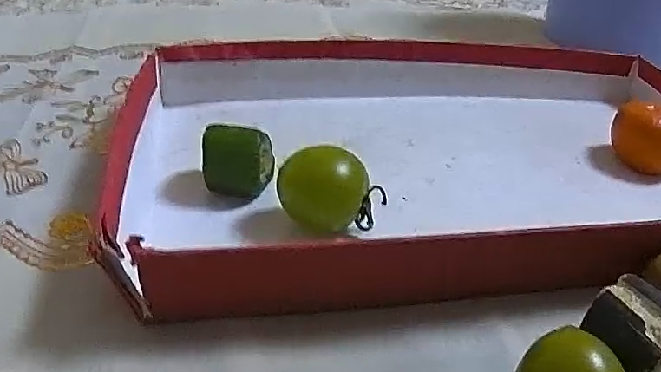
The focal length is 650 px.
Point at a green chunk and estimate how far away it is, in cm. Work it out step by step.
Pixel: (237, 159)
Edge pixels: (238, 124), (238, 199)
Span in the image = 199 - 124 = 75 px
True span ≈ 3.1 cm
Distance from the camera = focal length · true span / span in the image = 650 · 3.1 / 75 = 26.9 cm
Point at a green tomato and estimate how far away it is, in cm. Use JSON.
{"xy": [322, 190], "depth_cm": 24.1}
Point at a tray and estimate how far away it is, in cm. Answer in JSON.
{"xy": [404, 275], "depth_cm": 20.9}
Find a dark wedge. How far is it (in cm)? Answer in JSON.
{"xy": [647, 344], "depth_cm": 17.1}
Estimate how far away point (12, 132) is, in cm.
32.8
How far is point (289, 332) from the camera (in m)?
0.208
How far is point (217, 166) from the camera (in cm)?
26.2
